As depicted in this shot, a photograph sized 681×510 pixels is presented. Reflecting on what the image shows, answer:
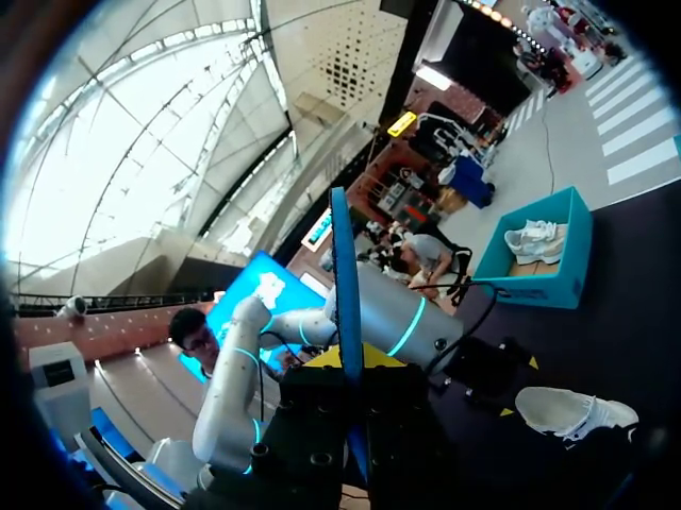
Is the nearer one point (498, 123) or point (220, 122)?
point (220, 122)

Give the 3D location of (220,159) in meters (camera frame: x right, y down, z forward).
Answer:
(-2.975, -2.248, 3.937)

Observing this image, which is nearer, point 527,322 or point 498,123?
point 527,322

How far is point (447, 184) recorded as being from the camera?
130.98 inches

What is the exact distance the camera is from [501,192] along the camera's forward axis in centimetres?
276.8

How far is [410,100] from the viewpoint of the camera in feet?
17.665

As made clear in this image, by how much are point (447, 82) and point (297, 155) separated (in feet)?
16.085

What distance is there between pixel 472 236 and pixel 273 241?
17.767ft

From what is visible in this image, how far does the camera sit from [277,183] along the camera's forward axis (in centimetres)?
595.9

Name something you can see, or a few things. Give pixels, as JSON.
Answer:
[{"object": "open teal box", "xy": [553, 290]}]

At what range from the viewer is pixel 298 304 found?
1462 millimetres

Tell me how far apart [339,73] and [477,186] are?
448.6cm

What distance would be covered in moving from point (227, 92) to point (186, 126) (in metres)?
1.041

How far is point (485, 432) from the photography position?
350mm

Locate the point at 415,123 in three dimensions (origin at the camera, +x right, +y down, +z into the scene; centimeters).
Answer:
(169.2, -388.2, 529.6)

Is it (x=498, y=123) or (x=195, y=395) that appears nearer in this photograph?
(x=195, y=395)

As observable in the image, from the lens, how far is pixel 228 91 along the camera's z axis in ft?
9.546

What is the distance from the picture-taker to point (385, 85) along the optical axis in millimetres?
4762
